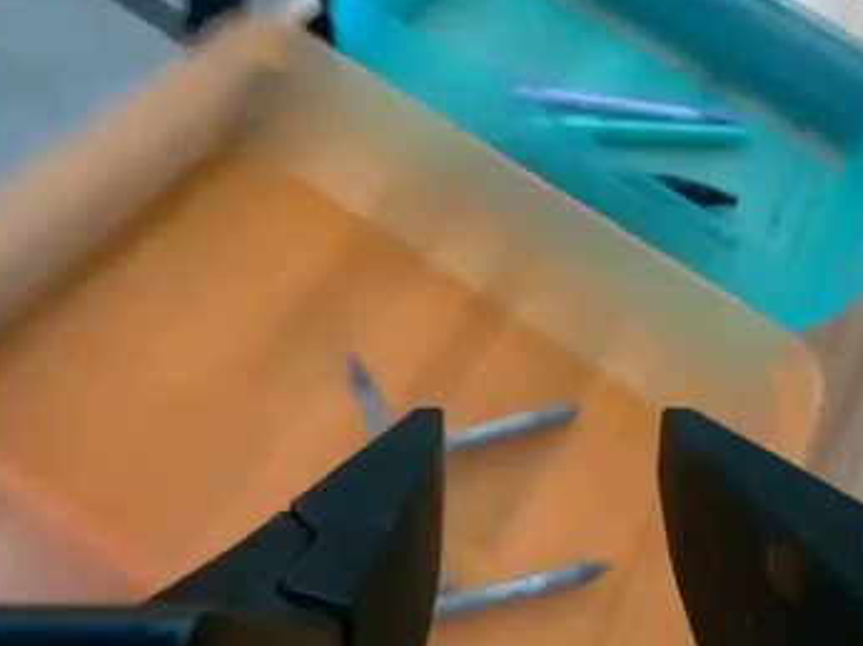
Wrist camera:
approach-axis distance from fingertips to the orange bin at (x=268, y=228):
22.1 cm
approach-axis distance from fingertips to the grey crayon at (x=462, y=602):
12.1 cm
left or right from the jaws to the grey crayon at (x=462, y=602):
left
the orange bin horizontal offset from tool tip:
10.1 cm to the left
gripper-frame up/down to the grey crayon at (x=462, y=602):
12.7 cm down
